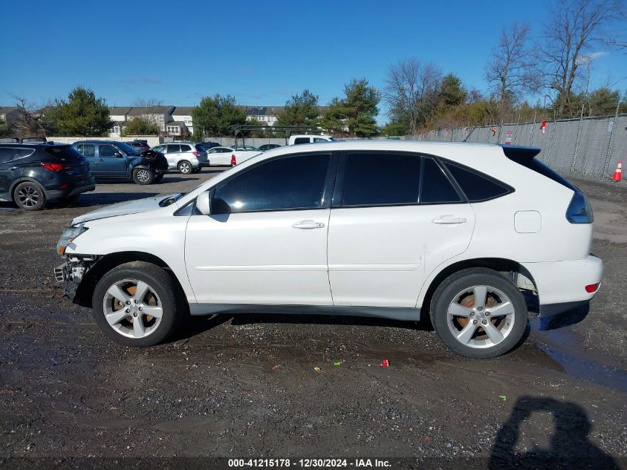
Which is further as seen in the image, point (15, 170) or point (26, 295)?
point (15, 170)

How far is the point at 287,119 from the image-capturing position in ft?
201

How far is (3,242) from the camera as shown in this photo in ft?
26.4

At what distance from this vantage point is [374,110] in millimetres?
53192

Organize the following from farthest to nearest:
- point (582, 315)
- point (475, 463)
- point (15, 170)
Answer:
point (15, 170), point (582, 315), point (475, 463)

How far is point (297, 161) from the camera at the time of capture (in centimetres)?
387

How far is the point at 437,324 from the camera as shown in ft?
12.2

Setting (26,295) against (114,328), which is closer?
(114,328)

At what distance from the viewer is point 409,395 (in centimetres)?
328

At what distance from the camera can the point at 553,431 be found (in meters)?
2.86

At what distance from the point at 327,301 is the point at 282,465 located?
146 centimetres

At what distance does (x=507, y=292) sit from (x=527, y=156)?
3.73 ft

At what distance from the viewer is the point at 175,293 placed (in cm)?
390

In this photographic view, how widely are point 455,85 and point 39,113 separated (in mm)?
50005

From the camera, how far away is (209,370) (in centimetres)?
366

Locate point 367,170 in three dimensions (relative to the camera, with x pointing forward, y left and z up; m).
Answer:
(3.79, -0.45, 0.54)

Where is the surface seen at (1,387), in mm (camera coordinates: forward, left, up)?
(3373, 2310, -1126)

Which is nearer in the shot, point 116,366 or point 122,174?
point 116,366

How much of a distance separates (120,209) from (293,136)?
1686 cm

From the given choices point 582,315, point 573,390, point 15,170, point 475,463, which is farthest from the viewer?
point 15,170

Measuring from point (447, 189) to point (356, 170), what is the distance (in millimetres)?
747

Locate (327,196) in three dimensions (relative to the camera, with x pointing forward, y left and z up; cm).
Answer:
(374, -12, 32)

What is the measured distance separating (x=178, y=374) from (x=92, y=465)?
1.06 metres
